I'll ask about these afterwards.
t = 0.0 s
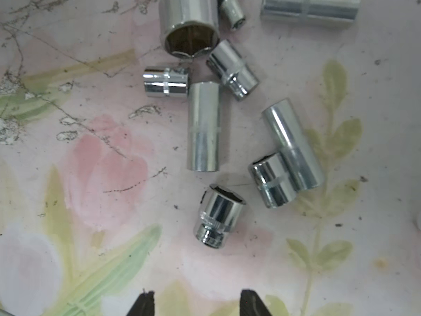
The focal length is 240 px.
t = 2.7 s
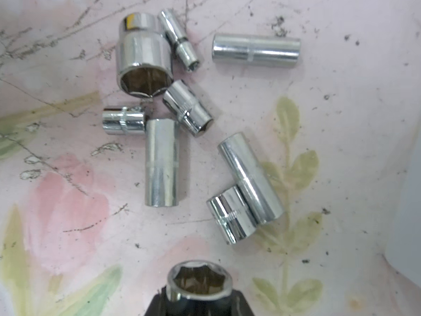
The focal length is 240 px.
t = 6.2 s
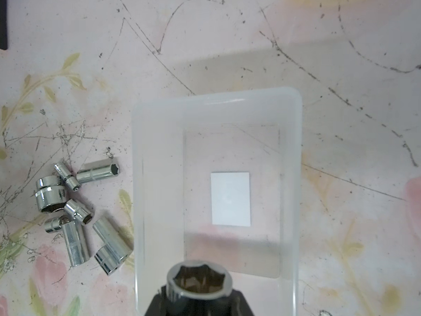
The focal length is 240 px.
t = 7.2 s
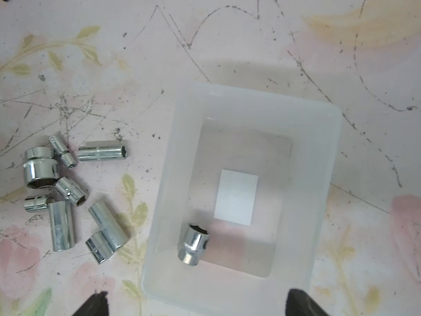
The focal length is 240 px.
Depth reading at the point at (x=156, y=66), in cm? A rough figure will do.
25 cm.
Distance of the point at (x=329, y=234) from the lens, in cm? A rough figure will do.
22 cm.
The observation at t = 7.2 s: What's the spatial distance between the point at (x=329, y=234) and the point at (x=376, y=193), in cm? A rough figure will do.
5 cm.
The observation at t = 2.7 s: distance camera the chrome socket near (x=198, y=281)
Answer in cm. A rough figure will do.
9 cm.
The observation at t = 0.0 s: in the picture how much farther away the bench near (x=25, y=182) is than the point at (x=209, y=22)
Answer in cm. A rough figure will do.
4 cm.
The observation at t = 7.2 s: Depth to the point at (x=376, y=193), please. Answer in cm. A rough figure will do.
22 cm.
